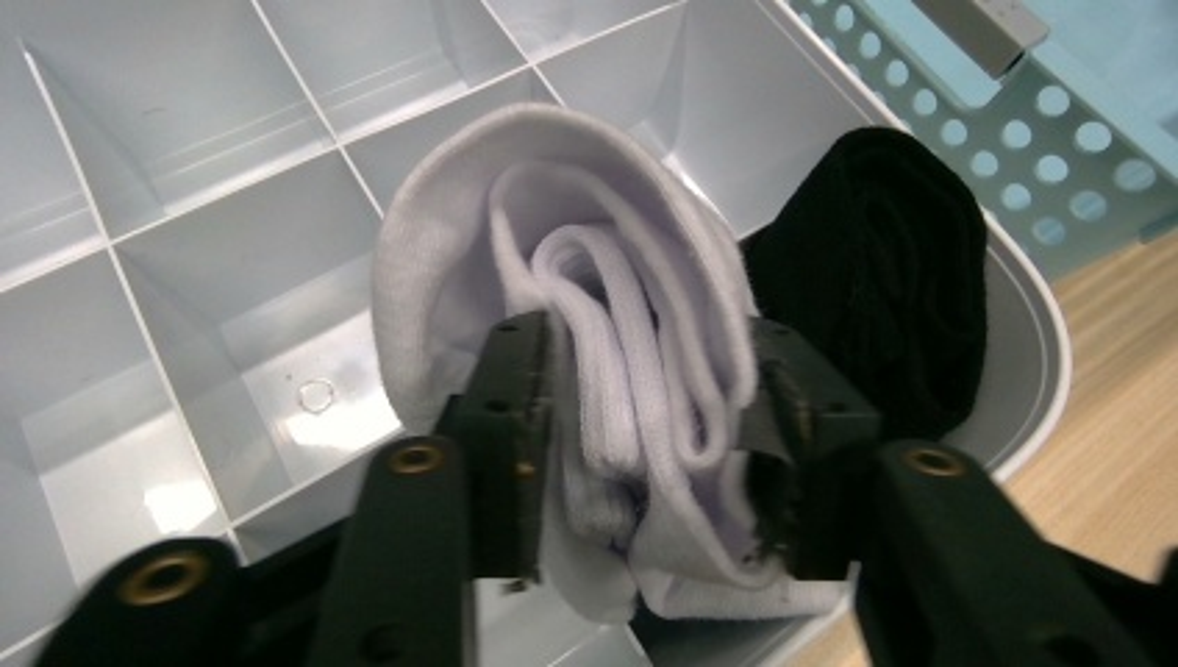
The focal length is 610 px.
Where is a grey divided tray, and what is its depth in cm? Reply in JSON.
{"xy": [209, 179], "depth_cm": 22.1}
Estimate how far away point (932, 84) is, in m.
0.206
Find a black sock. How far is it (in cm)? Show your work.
Position in the image: (876, 262)
Opposite edges: (801, 184), (982, 365)
Span in pixels = √((982 − 801)² + (365 − 184)²) = 256 px
Real span ≈ 5.7 cm
Distance = focal length × real span ÷ span in pixels = 610 × 5.7 ÷ 256 = 13.6 cm
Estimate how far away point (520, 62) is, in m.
0.185
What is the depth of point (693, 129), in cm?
22.4
